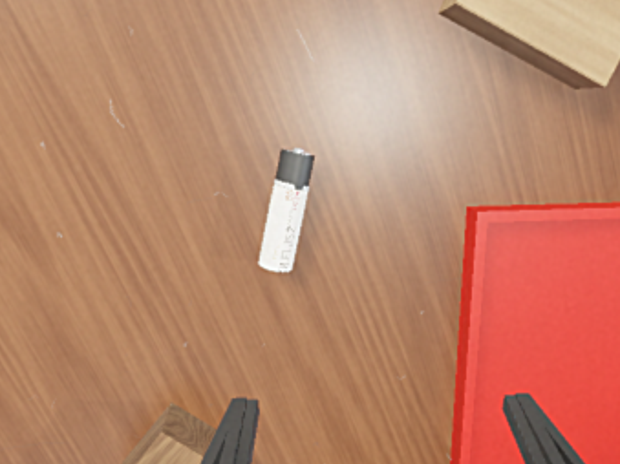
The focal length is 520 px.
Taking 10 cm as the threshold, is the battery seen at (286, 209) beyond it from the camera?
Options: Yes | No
Yes
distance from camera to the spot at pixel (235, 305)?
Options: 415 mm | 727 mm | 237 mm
237 mm
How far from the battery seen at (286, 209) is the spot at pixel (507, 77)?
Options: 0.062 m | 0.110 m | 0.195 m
0.110 m
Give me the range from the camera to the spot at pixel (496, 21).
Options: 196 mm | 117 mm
196 mm
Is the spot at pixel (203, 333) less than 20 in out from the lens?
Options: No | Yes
Yes
